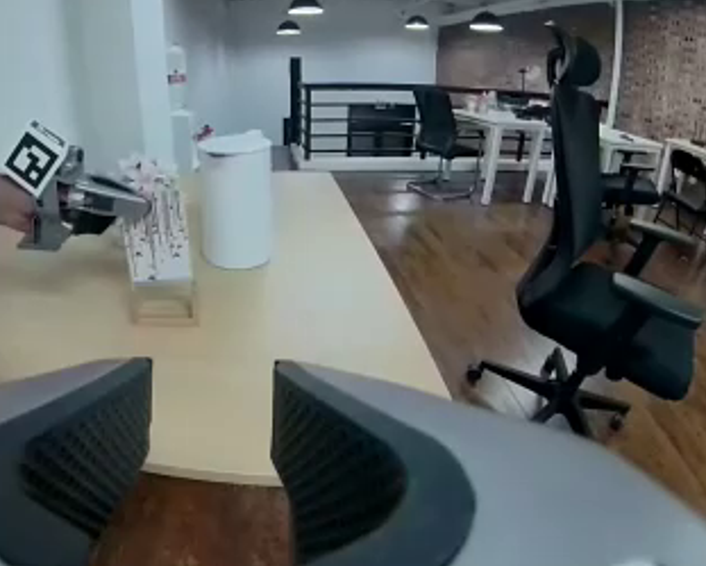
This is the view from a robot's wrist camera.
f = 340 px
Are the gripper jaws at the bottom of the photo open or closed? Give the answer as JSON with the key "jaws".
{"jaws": "open"}
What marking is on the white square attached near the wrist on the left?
It has a black and white square marker pattern, like a fiducial tag.
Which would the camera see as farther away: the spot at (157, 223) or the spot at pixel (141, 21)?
the spot at pixel (141, 21)
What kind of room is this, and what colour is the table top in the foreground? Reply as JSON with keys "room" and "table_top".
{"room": "office", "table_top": "light wood"}
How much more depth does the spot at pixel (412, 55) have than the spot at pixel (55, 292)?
~4908 mm
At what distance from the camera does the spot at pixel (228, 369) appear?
~424 mm
